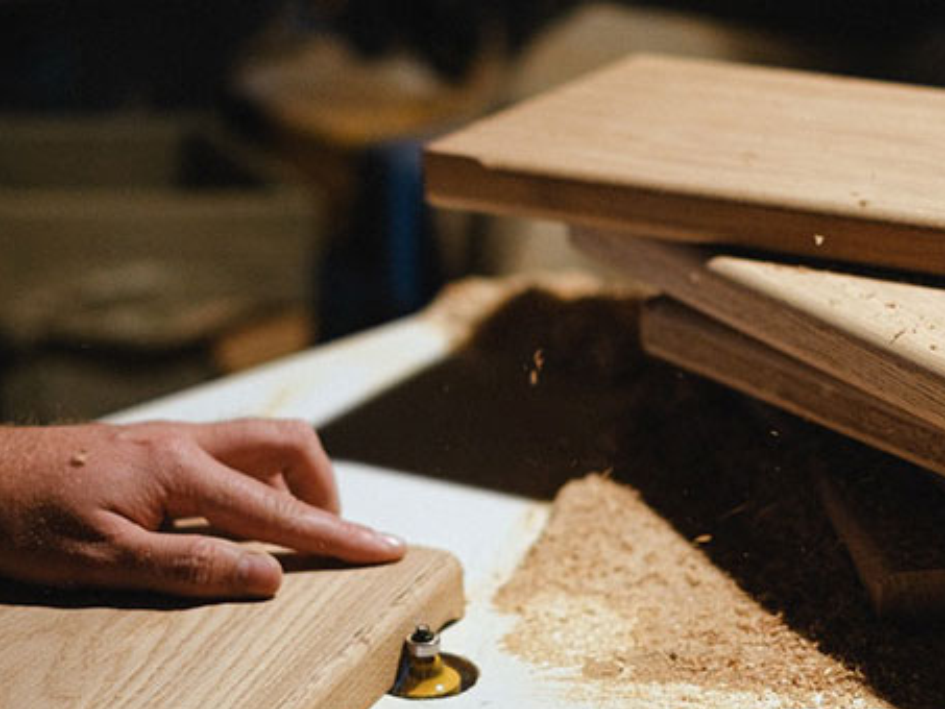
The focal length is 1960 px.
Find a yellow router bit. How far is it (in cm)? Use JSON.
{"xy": [426, 668], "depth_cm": 68.8}
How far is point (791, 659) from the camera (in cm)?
69.4
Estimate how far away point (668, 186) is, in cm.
77.0
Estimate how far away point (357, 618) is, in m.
0.685
